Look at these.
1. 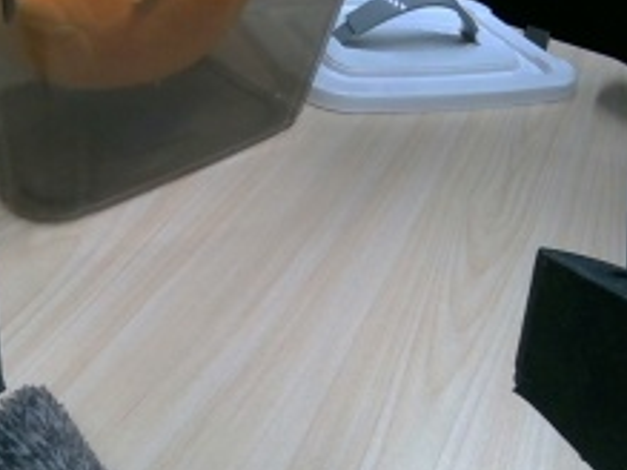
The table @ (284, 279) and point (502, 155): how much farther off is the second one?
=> About 128mm.
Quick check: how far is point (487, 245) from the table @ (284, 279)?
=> About 117mm.
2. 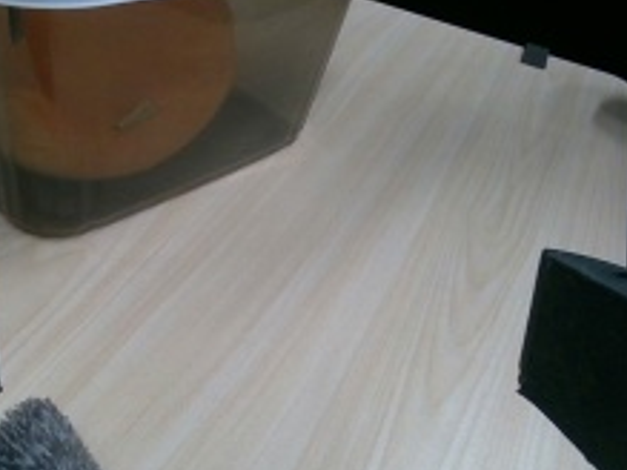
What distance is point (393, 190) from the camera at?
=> About 375mm.
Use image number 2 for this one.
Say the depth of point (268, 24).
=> About 298mm.
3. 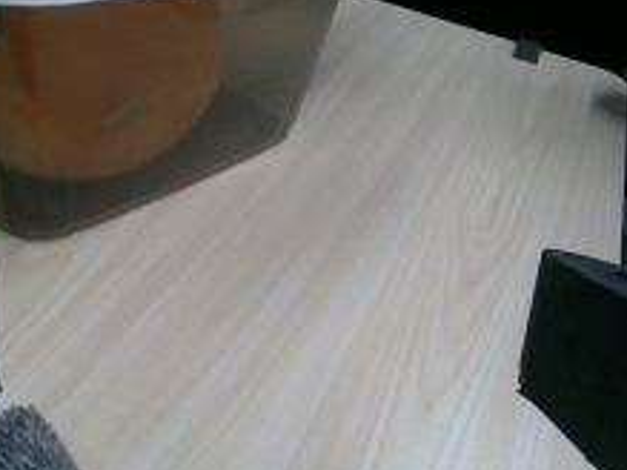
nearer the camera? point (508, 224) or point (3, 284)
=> Point (3, 284).
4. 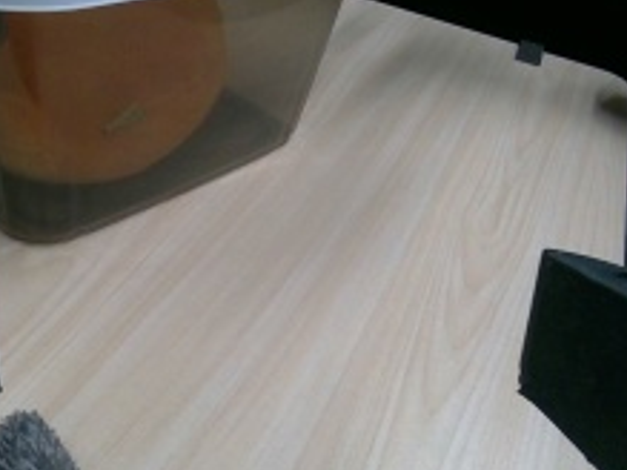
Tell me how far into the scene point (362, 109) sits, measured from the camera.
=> About 439mm.
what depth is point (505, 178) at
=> About 409mm.
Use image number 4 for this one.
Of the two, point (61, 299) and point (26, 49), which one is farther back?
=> Point (61, 299).
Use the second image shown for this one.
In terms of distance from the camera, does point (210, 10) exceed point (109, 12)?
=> Yes.
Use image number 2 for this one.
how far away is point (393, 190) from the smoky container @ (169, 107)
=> About 150mm.
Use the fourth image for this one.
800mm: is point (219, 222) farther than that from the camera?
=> No.
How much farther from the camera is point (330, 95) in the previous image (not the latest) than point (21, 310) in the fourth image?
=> 202mm.
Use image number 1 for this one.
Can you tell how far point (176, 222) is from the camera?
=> About 297mm.
